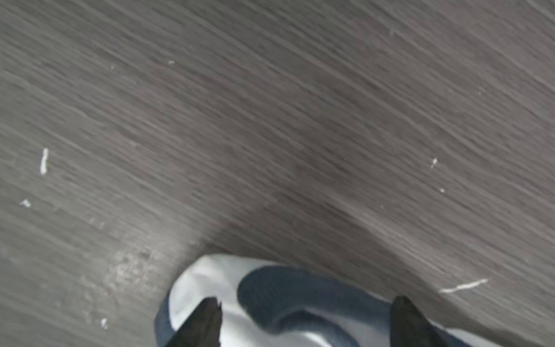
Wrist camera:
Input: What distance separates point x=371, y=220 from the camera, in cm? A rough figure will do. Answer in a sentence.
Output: That's 13 cm.
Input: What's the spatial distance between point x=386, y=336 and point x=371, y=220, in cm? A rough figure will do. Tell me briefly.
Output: 5 cm
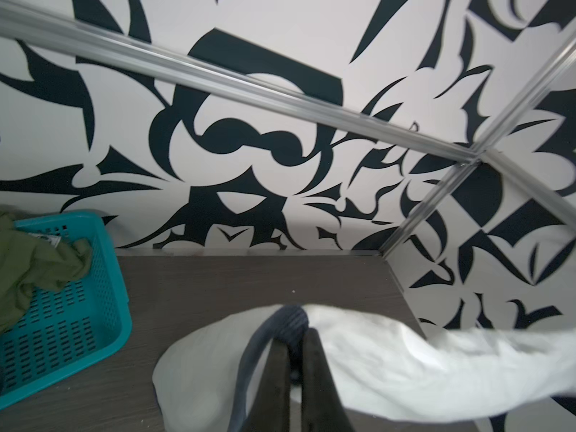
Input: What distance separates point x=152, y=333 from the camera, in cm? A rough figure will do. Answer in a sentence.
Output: That's 48 cm.
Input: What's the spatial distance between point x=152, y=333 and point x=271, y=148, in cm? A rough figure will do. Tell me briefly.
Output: 42 cm
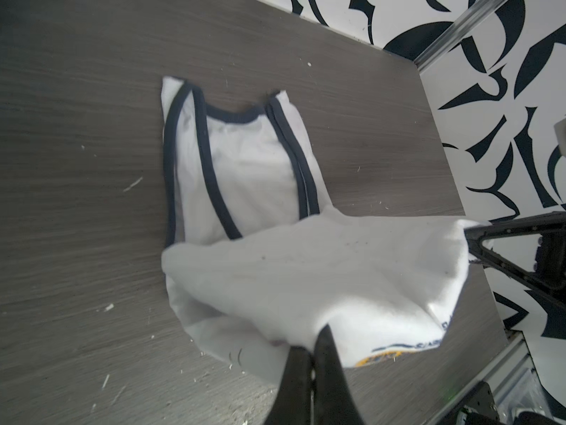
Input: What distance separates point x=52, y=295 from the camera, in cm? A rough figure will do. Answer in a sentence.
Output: That's 23 cm.
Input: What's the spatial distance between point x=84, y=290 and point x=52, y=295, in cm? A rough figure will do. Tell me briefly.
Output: 2 cm
